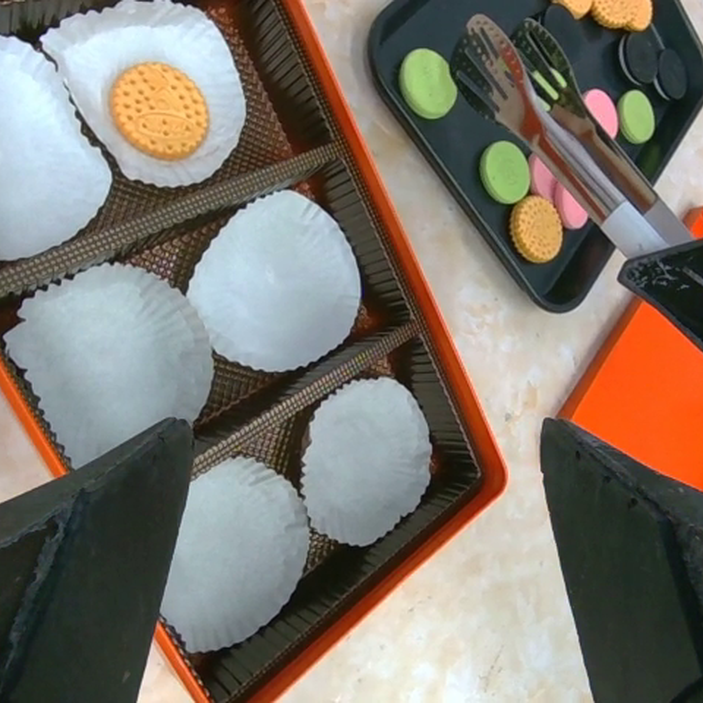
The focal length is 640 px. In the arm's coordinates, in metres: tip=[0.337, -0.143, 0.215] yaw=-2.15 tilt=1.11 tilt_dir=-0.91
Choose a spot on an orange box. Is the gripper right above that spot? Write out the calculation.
Orange box: pixel (441, 350)
Spot straight below the gripper: (147, 436)
Gap right in the picture ≈ 0.146 m
Gap up in the picture ≈ 0.048 m
Picture right, in the arm's axes = (cos(yaw), sin(yaw)) = (cos(-2.15), sin(-2.15)) = (-0.547, -0.837)
Picture up, in the arm's axes = (-sin(yaw), cos(yaw)) = (0.837, -0.547)
Move = gap right × picture right + gap up × picture up = 0.146 × (-0.547, -0.837) + 0.048 × (0.837, -0.547) = (-0.040, -0.148) m
Target = tip + move = (0.337, -0.143) + (-0.040, -0.148) = (0.297, -0.291) m
Distance to move = √((-0.040)² + (-0.148)²) = 0.153 m
Lined up (within 0.02 m)? 0.153 ≥ 0.02, so no
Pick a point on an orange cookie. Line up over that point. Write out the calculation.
Orange cookie: pixel (160, 116)
Spot straight below the gripper: (147, 436)
Gap right in the picture ≈ -0.007 m (measured in the arm's xy plane; from this camera angle, the point appears right of the landing spot)
Gap up in the picture ≈ 0.157 m
Picture right, in the arm's axes = (cos(yaw), sin(yaw)) = (cos(-2.15), sin(-2.15)) = (-0.547, -0.837)
Picture up, in the arm's axes = (-sin(yaw), cos(yaw)) = (0.837, -0.547)
Move = gap right × picture right + gap up × picture up = -0.007 × (-0.547, -0.837) + 0.157 × (0.837, -0.547) = (0.135, -0.080) m
Target = tip + move = (0.337, -0.143) + (0.135, -0.080) = (0.472, -0.223) m
Distance to move = √(0.135² + (-0.080)²) = 0.157 m
Lined up before moving (within 0.02 m)? 0.157 ≥ 0.02, so no
